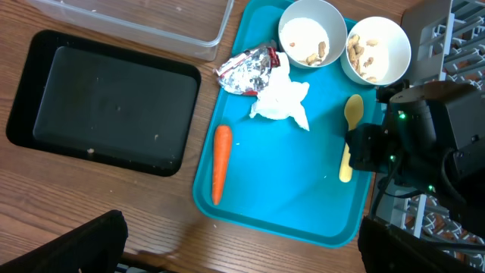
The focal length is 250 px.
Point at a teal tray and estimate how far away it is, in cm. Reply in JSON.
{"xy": [289, 199], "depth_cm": 44.0}
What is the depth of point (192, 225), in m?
0.426
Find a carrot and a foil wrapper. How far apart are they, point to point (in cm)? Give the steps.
Carrot: pixel (223, 137), depth: about 40.8 cm
Foil wrapper: pixel (245, 72), depth: about 41.3 cm
Offset in the image plane: about 11.5 cm
Depth offset = 41.3 - 40.8 = 0.5 cm
Distance = sqrt(offset in the image plane^2 + depth offset^2) = sqrt(11.5^2 + 0.5^2) = 11.5 cm
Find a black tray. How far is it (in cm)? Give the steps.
Position in the image: (103, 106)
Opposite edges: (19, 84), (188, 125)
Size in the image = sqrt((188 - 19)^2 + (125 - 84)^2) = 174 px
True size: about 27.2 cm
Distance from the camera = focal length * true size / size in the image = 250 * 27.2 / 174 = 39.1 cm
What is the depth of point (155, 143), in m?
0.424
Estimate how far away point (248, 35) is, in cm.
44.8
